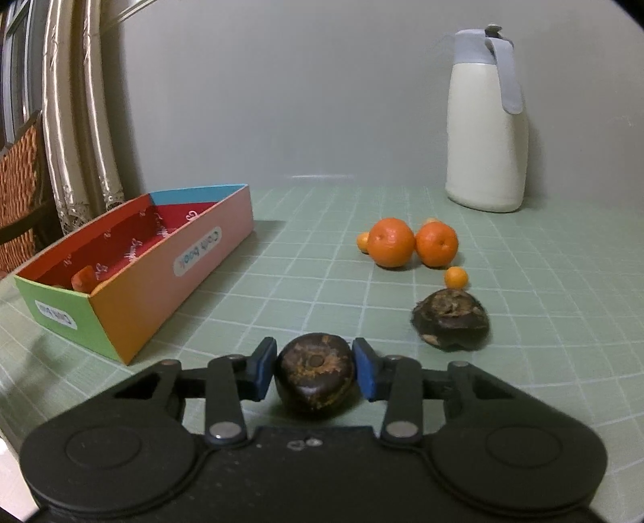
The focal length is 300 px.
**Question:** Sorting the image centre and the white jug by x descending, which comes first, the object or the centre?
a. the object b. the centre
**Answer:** a.

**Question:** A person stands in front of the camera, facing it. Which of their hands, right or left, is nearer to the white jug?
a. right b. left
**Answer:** b.

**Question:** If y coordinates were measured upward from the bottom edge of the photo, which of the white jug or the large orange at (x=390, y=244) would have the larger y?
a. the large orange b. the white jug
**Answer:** b.

